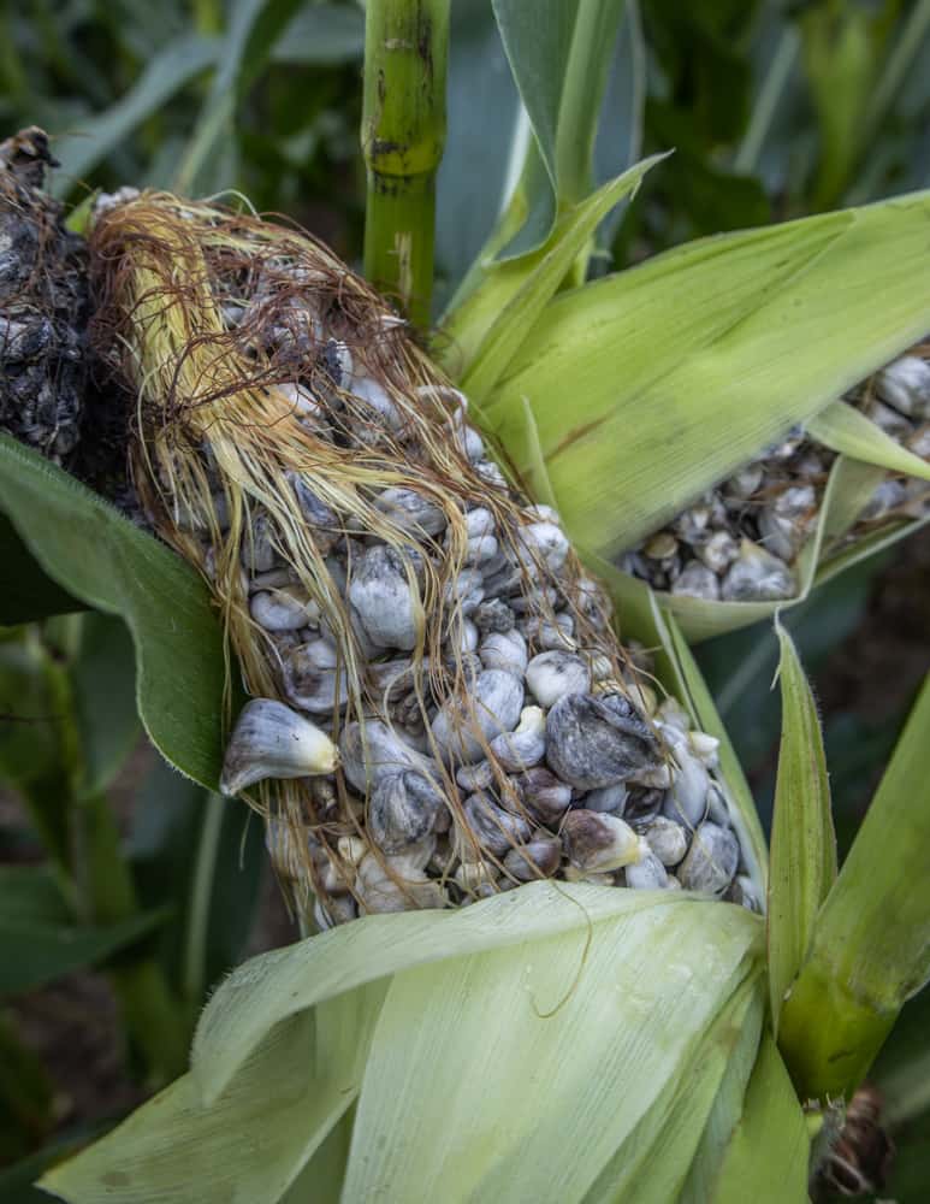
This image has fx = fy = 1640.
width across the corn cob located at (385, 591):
7.8 centimeters
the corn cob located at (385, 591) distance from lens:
32.5 centimeters
